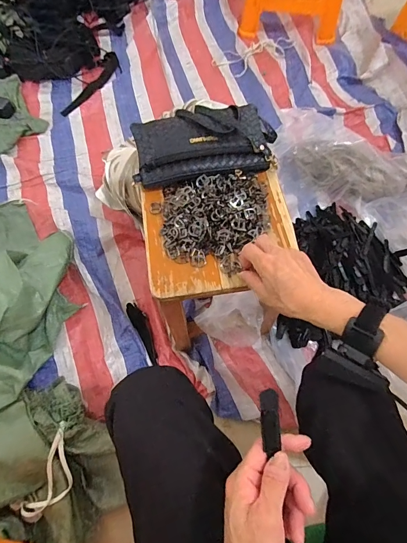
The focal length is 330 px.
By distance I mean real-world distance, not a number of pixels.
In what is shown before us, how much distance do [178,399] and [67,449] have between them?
0.424m

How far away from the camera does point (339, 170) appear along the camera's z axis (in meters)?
0.908

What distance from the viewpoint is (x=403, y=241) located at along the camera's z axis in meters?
0.856

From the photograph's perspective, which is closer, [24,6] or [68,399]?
[68,399]

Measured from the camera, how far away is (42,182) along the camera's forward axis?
1020 millimetres

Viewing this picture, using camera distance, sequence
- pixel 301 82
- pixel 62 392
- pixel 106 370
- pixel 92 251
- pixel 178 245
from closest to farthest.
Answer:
pixel 178 245, pixel 62 392, pixel 106 370, pixel 92 251, pixel 301 82

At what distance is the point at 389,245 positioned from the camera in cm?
88.4

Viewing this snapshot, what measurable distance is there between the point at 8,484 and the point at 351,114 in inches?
53.09

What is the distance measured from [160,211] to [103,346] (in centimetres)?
44.9

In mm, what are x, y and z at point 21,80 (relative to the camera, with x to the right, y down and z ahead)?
(-661, -693, 1214)

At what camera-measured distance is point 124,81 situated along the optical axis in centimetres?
121.6

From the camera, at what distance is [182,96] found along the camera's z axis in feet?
3.766

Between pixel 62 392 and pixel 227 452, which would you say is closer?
pixel 227 452

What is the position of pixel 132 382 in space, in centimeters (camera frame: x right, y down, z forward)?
(-8.0, 12.6, 37.7)

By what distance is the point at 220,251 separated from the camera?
1.593ft

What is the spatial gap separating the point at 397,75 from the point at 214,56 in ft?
2.137

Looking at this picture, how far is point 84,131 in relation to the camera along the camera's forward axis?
1.131 meters

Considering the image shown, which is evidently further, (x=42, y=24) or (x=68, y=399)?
(x=42, y=24)

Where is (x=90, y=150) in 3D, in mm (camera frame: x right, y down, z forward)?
(-371, -398, 1098)

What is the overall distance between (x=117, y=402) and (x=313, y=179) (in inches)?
32.95

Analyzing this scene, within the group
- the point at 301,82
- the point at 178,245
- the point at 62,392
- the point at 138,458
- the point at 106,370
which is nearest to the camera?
the point at 138,458

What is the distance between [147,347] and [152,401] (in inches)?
17.76

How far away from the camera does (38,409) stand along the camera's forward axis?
66.9 cm
